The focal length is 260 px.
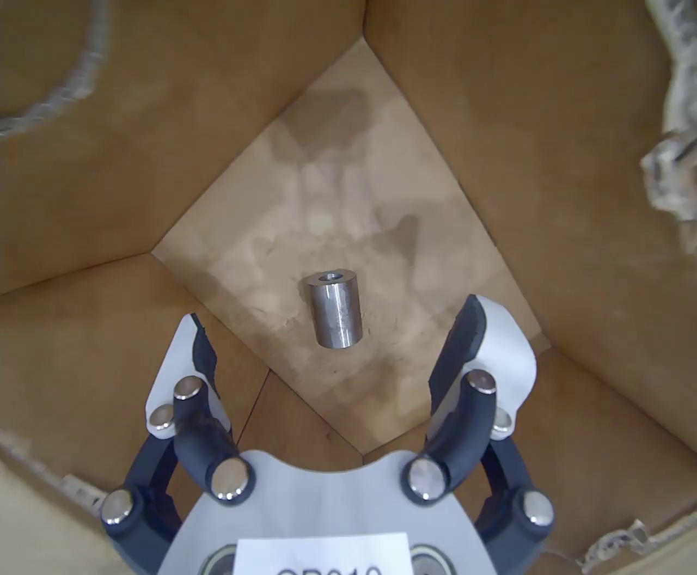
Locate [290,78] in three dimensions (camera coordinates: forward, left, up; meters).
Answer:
(0.150, 0.028, 0.122)

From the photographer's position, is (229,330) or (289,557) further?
(229,330)

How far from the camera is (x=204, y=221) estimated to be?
20.9cm

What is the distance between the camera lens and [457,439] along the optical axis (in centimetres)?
6.4

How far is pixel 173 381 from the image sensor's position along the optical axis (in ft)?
0.281

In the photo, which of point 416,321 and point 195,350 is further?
point 416,321

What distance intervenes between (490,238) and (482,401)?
179mm

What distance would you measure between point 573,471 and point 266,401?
0.222m

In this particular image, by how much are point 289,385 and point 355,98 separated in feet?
0.807

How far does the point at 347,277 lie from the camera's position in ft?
0.635

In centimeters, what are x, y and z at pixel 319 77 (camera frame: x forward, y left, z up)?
(17.4, 1.2, 14.3)

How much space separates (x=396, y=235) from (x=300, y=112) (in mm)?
115

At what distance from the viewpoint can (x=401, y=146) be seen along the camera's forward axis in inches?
7.45

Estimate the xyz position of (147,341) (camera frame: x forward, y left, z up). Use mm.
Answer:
(162, 119, -36)

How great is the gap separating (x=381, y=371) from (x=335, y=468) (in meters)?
0.094

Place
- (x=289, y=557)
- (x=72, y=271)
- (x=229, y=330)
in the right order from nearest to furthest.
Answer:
(x=289, y=557) < (x=72, y=271) < (x=229, y=330)

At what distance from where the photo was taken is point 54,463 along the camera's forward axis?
0.095 m

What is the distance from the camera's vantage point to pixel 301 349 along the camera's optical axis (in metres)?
0.240

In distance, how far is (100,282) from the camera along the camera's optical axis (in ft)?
0.522

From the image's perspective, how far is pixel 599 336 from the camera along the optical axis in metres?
0.153

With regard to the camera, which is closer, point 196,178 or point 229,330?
point 196,178

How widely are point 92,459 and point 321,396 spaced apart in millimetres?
177

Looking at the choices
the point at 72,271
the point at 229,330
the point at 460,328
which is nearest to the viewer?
the point at 460,328
